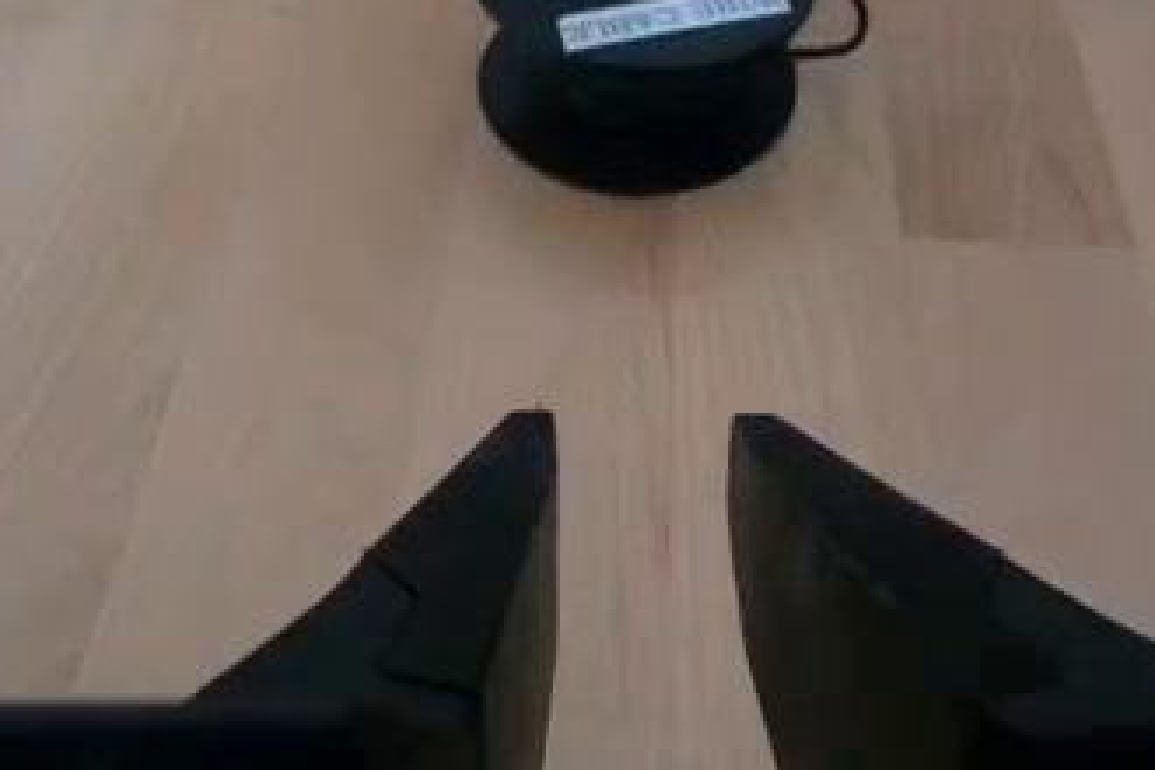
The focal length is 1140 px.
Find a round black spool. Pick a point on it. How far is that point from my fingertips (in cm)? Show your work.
Where the fingertips would meet: at (644, 466), depth ≈ 11.0 cm
Round black spool: at (638, 117), depth ≈ 22.0 cm
Forward = object depth − fingertip depth = 22.0 − 11.0 = 11.0 cm
Right of the fingertips ≈ 0.9 cm
Down from the fingertips ≈ -4.8 cm
Distance = √(forward² + right² + down²) = √(11.0² + 0.9² + (-4.8)²) = 12.0 cm
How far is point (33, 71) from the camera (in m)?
0.253
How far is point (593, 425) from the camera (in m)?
0.191
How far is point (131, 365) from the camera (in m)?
0.202
